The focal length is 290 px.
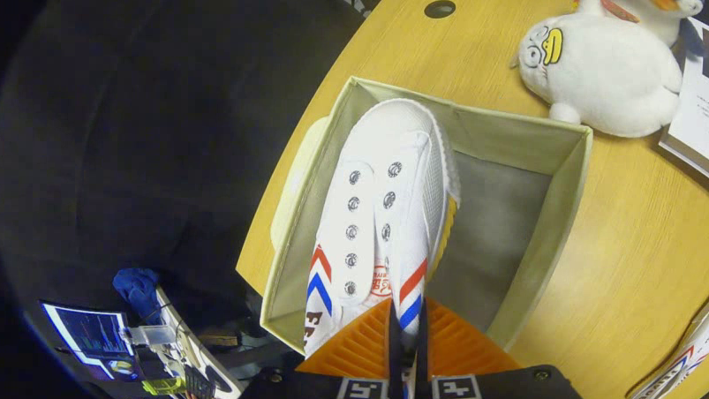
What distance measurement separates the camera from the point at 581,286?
0.807 ft

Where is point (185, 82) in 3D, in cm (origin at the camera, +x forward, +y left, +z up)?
(60.2, 45.6, 33.0)

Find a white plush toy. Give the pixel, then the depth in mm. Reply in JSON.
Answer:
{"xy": [599, 75], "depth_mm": 174}

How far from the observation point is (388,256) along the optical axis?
13.4 centimetres

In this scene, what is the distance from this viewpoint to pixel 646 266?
199mm

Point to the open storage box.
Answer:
(541, 212)

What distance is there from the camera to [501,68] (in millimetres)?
330

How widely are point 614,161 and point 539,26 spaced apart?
21.3 cm

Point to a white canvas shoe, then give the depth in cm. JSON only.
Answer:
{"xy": [382, 212], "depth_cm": 14.0}

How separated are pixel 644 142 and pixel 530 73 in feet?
0.60

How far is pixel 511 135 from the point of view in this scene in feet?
0.64

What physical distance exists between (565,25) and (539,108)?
13.6cm

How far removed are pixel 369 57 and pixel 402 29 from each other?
8.7 centimetres

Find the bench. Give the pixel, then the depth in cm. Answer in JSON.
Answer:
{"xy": [629, 256], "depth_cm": 21.5}

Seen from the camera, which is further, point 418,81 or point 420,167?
point 418,81

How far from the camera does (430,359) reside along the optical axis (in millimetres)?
85

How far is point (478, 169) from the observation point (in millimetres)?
330

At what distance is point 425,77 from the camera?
15.50 inches

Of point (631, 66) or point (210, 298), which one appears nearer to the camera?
point (631, 66)

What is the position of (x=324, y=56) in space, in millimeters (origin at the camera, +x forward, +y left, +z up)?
(836, 118, 525)

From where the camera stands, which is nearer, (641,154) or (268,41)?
(641,154)
